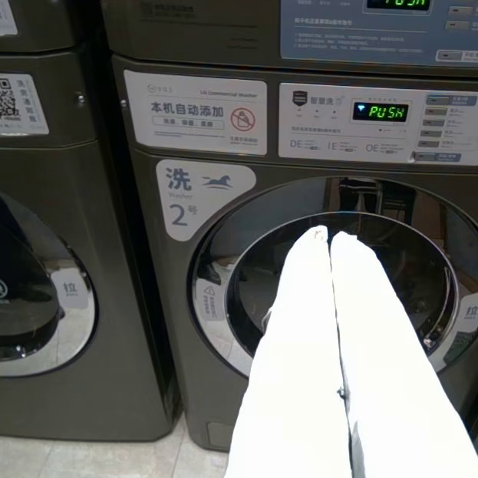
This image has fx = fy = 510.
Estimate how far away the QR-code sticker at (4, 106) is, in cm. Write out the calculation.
Physical size ≈ 8.3 cm
Opposite edges: (4, 74), (4, 133)
Size in the image = 133 - 74 = 59 px
Distance = focal length · physical size / size in the image = 510 · 8.3 / 59 = 71.7 cm
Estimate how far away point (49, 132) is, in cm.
72.3
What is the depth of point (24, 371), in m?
1.10
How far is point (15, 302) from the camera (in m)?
0.98
